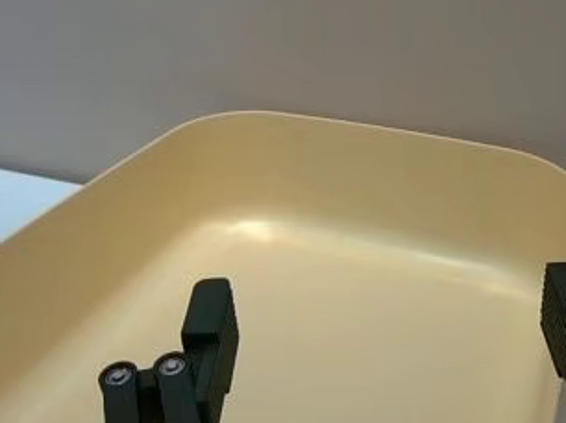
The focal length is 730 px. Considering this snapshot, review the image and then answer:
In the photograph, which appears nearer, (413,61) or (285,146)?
(413,61)

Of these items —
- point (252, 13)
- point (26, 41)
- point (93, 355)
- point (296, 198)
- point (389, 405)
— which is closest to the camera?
point (389, 405)

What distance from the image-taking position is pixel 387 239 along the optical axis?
1.487 feet

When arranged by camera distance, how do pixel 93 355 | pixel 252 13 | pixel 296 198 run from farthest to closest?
pixel 296 198 → pixel 252 13 → pixel 93 355

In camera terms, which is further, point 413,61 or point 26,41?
point 26,41

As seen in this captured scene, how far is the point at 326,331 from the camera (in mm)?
403

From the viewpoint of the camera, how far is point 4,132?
57.6 centimetres

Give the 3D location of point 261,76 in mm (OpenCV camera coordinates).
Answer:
(-13, -84, 453)

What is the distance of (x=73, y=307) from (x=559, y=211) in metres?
0.26

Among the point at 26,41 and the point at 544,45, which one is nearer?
the point at 544,45

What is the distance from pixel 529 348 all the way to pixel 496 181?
9.4 centimetres

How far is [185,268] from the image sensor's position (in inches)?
17.77

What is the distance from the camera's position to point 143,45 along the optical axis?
0.48 metres

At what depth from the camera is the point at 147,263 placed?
17.30 inches

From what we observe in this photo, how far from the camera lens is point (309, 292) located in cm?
43.0

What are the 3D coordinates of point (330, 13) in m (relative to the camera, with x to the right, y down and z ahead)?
(0.027, -0.113, 0.408)

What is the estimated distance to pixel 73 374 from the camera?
0.39 m

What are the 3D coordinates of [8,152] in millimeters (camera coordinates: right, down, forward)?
(-210, -47, 586)

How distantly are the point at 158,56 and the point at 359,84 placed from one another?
0.14 metres

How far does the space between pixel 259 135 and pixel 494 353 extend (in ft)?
0.64

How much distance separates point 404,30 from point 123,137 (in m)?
0.23

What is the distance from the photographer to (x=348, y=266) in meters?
0.44

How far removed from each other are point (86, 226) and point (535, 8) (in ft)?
0.85
